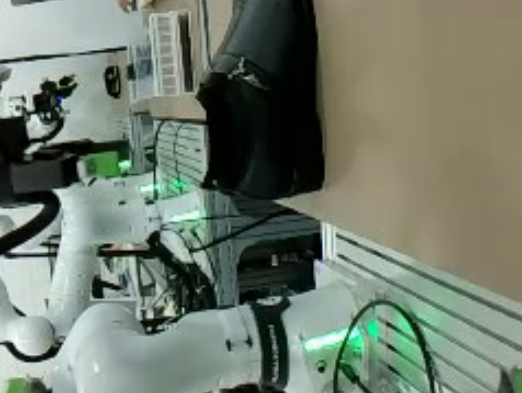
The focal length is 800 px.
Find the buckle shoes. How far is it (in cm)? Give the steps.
Pixel: (255, 73)
Edge pixels: (210, 67), (317, 62)
Size in the image = √((317 − 210)² + (67 − 62)²) = 107 px
Physical size ≈ 10.8 cm
Distance = focal length × physical size ÷ size in the image = 800 × 10.8 ÷ 107 = 80.7 cm
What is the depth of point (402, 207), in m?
0.609
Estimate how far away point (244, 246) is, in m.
2.165
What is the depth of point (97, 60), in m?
5.086
